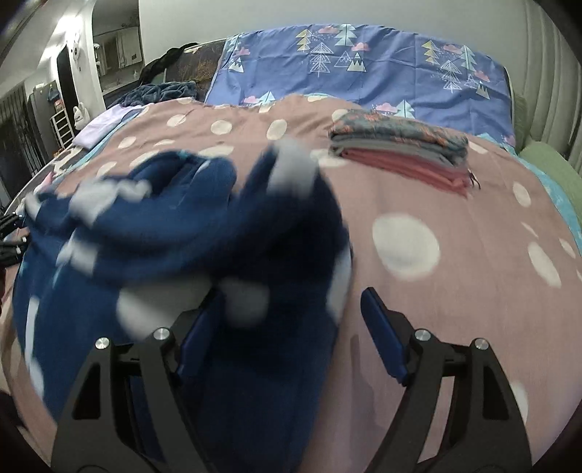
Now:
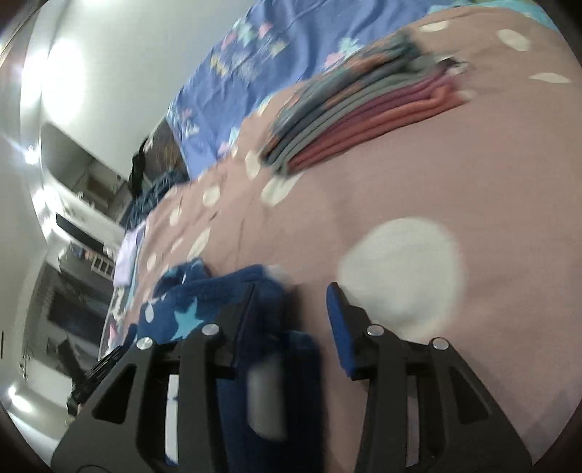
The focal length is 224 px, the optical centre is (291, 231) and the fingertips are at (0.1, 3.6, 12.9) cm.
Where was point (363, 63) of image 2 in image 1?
[432, 137]
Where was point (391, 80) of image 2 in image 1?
[438, 157]
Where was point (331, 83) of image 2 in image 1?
[408, 130]
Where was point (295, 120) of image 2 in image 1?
[372, 130]
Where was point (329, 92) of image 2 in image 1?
[402, 134]
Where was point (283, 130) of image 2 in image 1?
[361, 129]
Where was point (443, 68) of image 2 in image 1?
[468, 173]
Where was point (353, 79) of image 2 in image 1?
[419, 138]
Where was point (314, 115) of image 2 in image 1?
[385, 137]
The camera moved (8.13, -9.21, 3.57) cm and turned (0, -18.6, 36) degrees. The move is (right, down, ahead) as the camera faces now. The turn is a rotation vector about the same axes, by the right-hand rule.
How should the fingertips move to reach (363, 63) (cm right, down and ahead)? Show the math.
Match in image 1: (432, 137)
Lens distortion: too large to triangulate
Estimated depth: about 15.1 cm
Right of the camera: about 6.5 cm
Down from the camera: about -15.0 cm
Offset = (right, down, depth) - fingertips = (6.5, -15.0, 15.1) - (0.1, 3.6, 12.9) = (6.4, -18.6, 2.2) cm
Between the fingers? no
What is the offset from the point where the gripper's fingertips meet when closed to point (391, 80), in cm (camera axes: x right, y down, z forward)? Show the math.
Match in image 1: (438, 157)
Lens distortion: too large to triangulate
Estimated depth: about 14.8 cm
Right of the camera: about 8.7 cm
Down from the camera: about -13.1 cm
Offset = (right, down, depth) - fingertips = (8.7, -13.1, 14.8) - (0.1, 3.6, 12.9) = (8.6, -16.7, 1.9) cm
Between the fingers? no
